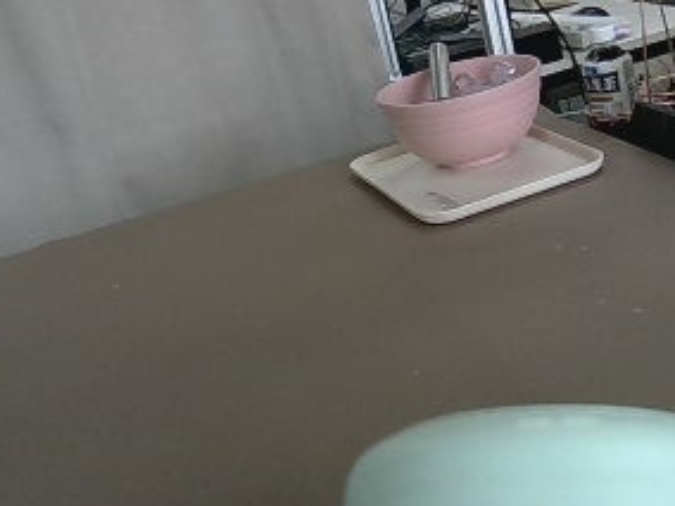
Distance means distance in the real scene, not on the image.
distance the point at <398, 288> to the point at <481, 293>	3.6 inches
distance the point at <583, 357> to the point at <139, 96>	52.9 inches
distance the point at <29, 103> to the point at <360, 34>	23.2 inches
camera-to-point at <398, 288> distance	39.2 inches
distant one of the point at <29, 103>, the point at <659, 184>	The point at <29, 103>
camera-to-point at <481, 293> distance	36.9 inches
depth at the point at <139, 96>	77.7 inches
